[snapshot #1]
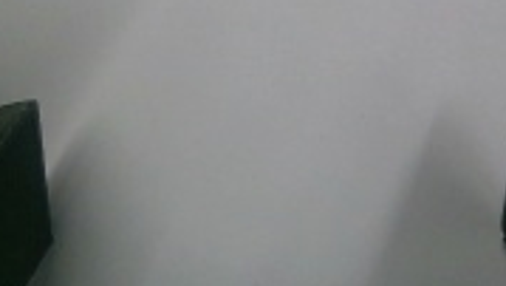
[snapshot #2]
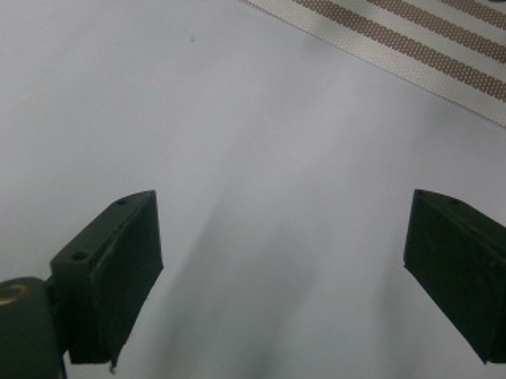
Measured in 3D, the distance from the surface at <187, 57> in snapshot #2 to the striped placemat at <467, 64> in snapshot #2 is one hundred forty-one millimetres.
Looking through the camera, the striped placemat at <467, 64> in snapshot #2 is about one hundred seventy-four millimetres away.
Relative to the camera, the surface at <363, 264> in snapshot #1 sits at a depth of one hundred three millimetres.
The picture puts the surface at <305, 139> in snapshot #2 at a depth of one hundred fifty-four millimetres.
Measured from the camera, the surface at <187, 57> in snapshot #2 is one hundred sixty-four millimetres away.
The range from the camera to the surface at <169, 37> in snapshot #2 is one hundred sixty-eight millimetres.
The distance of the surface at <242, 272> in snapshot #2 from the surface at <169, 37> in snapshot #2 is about one hundred eighteen millimetres.
